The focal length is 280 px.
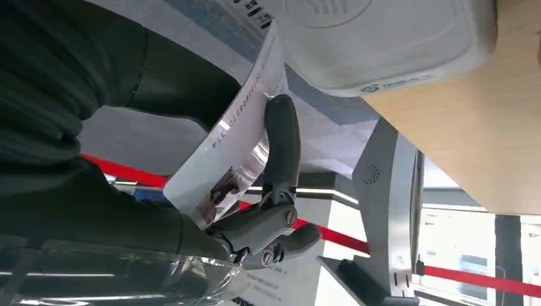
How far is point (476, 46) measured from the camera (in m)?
0.100

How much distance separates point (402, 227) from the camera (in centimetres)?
122.4

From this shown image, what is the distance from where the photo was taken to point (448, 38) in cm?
10.0

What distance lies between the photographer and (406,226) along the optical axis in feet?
4.079

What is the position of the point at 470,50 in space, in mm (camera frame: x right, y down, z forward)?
(74, -39, 102)

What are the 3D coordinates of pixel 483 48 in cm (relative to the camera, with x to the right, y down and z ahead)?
(8.0, -4.0, 10.2)

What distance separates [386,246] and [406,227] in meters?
0.167

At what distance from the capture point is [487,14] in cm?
9.5

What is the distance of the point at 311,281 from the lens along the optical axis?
3.087m

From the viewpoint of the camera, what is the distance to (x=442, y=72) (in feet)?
0.381

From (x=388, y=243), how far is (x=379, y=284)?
0.550 ft

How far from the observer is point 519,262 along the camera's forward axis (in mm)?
2632

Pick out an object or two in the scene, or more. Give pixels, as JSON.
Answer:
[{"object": "white sensor", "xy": [376, 37]}, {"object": "white printed card", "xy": [224, 143]}, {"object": "wooden table", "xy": [472, 139]}]
